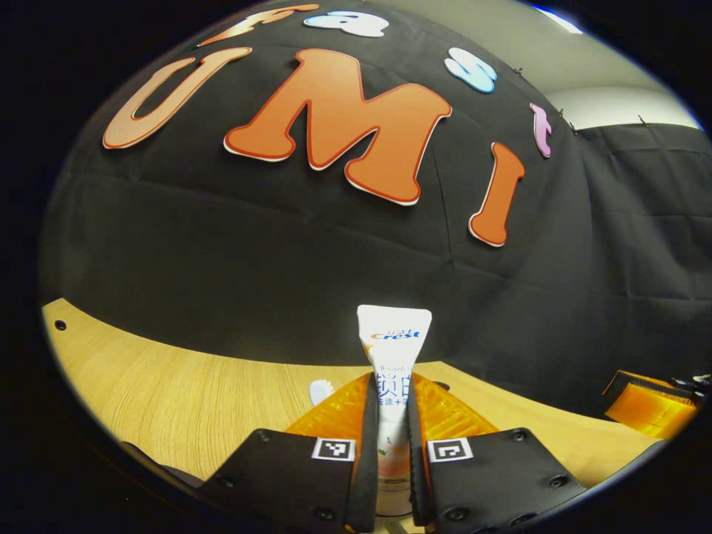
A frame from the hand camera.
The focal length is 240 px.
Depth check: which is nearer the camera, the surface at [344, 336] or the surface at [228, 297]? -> The surface at [228, 297].
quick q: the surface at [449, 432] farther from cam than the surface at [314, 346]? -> No.
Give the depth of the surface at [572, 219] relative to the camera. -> About 59.8 centimeters.
